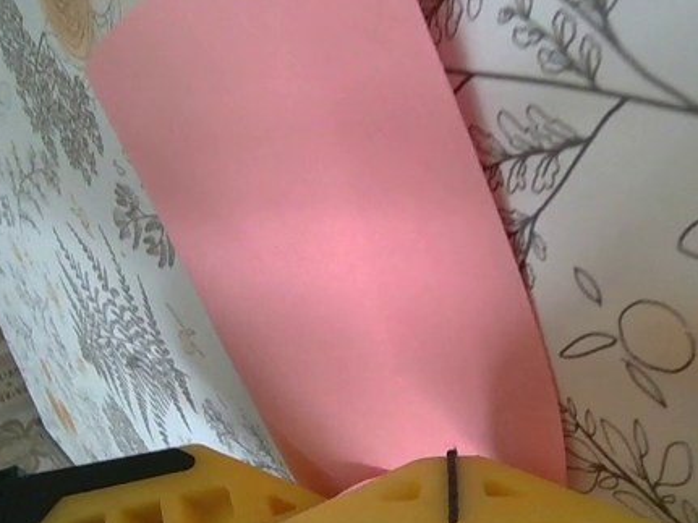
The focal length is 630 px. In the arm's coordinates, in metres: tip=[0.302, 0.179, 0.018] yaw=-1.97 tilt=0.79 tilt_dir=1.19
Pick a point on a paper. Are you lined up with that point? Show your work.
Paper: pixel (326, 180)
Where the gripper would land if lowered vertically: (491, 456)
Error right in the image ≈ -0.033 m
Error up in the image ≈ 0.038 m
Image right, in the arm's axes = (cos(yaw), sin(yaw)) = (cos(-1.97), sin(-1.97)) = (-0.389, -0.921)
Image up, in the arm's axes = (-sin(yaw), cos(yaw)) = (0.921, -0.389)
Move = error right × image right + error up × image up = -0.033 × (-0.389, -0.921) + 0.038 × (0.921, -0.389) = (0.048, 0.016) m
New position = tip + move = (0.302, 0.179) + (0.048, 0.016) = (0.350, 0.195) m
Length of the move = √(0.048² + 0.016²) = 0.051 m
Lined up (within 0.02 m)? 0.051 ≥ 0.02, so no
